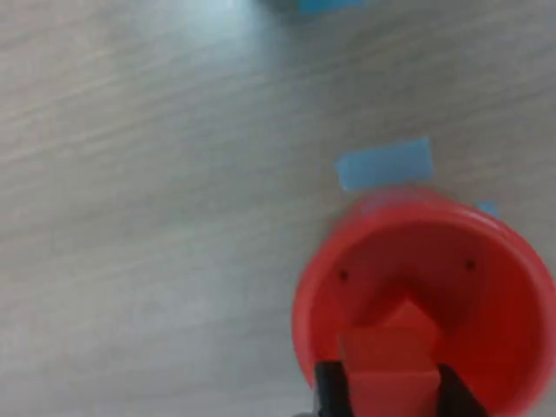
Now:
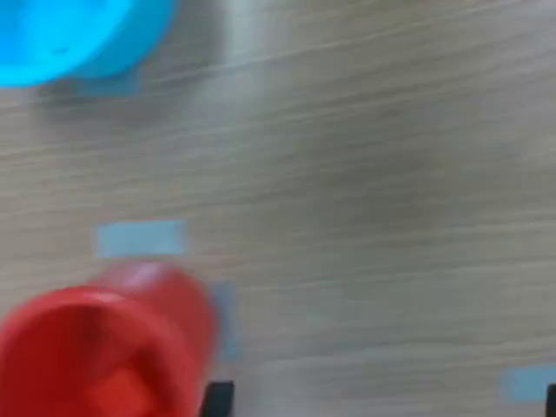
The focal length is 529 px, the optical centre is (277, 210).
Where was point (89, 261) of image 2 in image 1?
[326, 197]
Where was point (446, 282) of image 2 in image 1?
out of view
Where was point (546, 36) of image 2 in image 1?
out of view
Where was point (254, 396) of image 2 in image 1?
hidden
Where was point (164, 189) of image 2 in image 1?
[407, 107]
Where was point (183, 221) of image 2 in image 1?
[430, 140]
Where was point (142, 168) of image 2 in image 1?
[381, 87]
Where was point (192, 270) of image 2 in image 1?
[442, 194]
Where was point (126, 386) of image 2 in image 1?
[401, 319]
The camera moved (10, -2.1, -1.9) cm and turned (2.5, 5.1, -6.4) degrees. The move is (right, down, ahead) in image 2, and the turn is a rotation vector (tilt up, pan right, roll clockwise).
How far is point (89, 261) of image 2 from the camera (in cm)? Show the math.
In image 1: (326, 197)
Lens distortion: small
Without the rotation = (326, 197) rotated by (-2.5, -5.1, 6.4) degrees = (279, 223)
Parallax in x = 279 - 89 = 190 px
Pixels from centre = 279 - 277 = 2 px
Depth = (focal length * move right - pixels from centre * move ahead) / parallax = (529 * 10 - 2 * (-1.9)) / 190 = (5290 - (-3.8)) / 190 = 5293.8 / 190 = 27.9 cm
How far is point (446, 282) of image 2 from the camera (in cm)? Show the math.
In image 1: out of view, so can't triangulate
Depth ~ 27.0 cm
